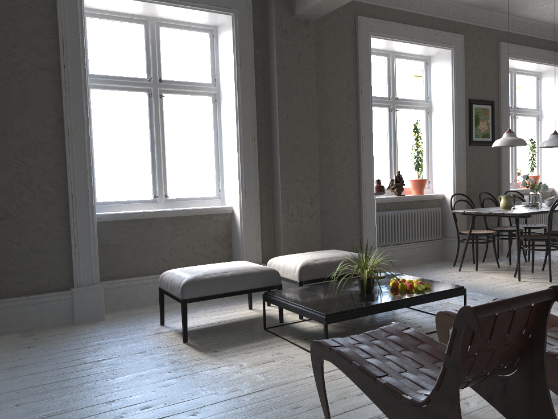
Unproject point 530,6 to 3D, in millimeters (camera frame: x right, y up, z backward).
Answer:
(3275, 2636, -6427)

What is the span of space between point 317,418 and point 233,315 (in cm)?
205

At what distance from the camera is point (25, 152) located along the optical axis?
13.5 ft

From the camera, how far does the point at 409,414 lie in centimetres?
185

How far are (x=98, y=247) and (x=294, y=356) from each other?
2273 millimetres

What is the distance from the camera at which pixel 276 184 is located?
5.11 meters

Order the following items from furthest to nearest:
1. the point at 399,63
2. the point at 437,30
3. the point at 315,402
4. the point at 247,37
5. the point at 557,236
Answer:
1. the point at 399,63
2. the point at 437,30
3. the point at 557,236
4. the point at 247,37
5. the point at 315,402

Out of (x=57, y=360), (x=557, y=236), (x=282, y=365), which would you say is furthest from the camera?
(x=557, y=236)

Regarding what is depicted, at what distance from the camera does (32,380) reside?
10.1ft

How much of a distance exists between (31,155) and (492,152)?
5693 mm

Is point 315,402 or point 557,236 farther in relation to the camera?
point 557,236

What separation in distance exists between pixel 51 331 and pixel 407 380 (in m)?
3.15

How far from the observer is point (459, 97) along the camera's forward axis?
6.51 meters

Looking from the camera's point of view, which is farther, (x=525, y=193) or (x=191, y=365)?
(x=525, y=193)

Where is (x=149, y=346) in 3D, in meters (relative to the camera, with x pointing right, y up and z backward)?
(-0.91, -0.97, -3.60)

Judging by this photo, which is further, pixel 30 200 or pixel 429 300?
pixel 30 200

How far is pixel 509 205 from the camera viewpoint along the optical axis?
5.74 m

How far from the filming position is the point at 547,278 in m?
5.31

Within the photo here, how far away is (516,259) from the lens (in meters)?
6.55

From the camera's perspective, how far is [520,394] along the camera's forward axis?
78.1 inches

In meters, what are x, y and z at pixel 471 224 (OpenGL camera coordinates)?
(2.27, -0.18, -5.85)

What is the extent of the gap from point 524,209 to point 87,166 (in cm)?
467

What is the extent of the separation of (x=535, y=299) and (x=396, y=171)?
16.0 feet
